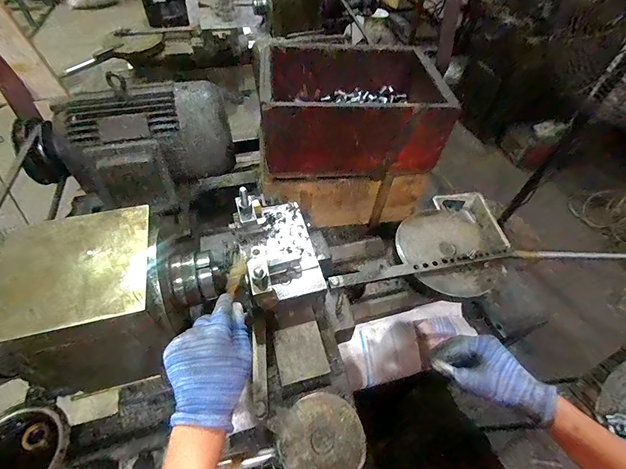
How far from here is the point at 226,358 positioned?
31.7 centimetres

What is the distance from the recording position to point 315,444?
0.382 metres

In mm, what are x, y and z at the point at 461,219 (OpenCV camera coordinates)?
(293, -29, 640)

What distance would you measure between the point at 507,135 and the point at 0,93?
101.03 inches

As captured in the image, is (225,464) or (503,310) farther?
(503,310)

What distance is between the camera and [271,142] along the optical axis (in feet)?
1.960

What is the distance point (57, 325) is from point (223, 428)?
195 mm

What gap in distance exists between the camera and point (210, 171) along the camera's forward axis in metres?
0.673

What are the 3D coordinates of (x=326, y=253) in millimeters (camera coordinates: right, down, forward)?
(25, 34, 581)

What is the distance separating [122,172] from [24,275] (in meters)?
0.243

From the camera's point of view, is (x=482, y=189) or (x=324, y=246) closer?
(x=324, y=246)

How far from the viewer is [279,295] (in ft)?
1.511

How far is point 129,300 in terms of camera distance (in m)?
0.344

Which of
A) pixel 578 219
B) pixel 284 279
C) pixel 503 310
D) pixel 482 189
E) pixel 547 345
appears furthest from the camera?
pixel 482 189

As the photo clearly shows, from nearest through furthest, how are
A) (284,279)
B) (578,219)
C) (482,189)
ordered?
1. (284,279)
2. (578,219)
3. (482,189)

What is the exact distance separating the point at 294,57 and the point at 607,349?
187.1 centimetres

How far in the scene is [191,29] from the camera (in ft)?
3.735

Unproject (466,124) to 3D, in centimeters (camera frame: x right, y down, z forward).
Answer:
(116.0, -83.3, 244.6)

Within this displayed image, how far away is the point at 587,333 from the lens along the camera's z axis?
5.083 feet

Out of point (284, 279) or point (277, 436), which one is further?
point (284, 279)

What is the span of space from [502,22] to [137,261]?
7.594 feet

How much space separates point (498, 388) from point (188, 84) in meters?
0.703

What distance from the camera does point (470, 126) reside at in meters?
2.375
